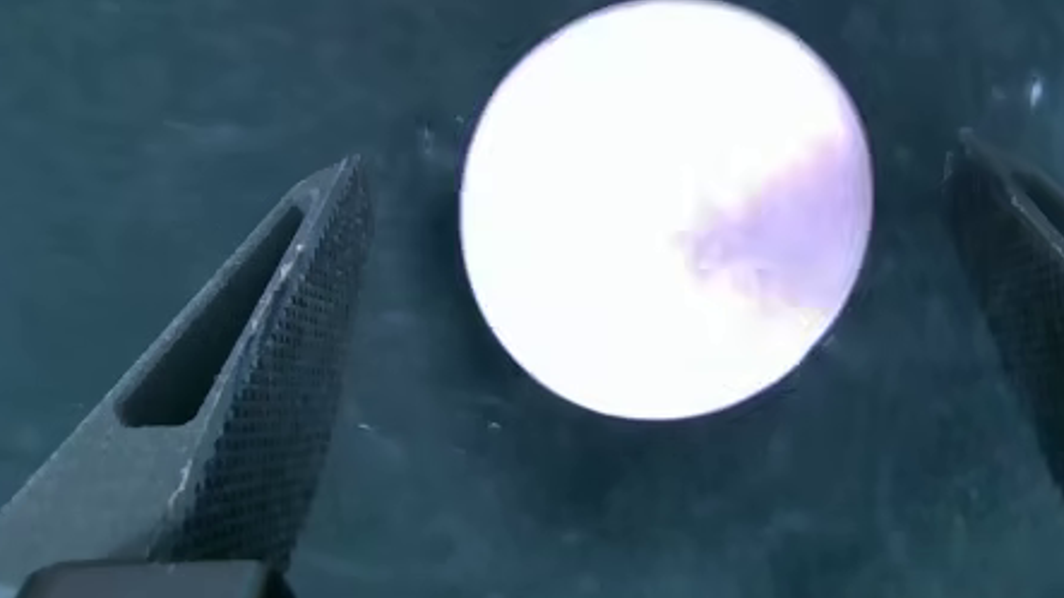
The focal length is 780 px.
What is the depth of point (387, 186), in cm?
14.9
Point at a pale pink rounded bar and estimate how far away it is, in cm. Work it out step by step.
Location: (668, 202)
Edge pixels: (462, 208), (870, 208)
Size in pixels = 870 - 462 = 408 px
Physical size ≈ 6.2 cm
Depth = focal length × physical size / size in pixels = 780 × 6.2 / 408 = 11.9 cm
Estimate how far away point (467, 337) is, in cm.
15.8
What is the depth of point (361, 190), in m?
0.12
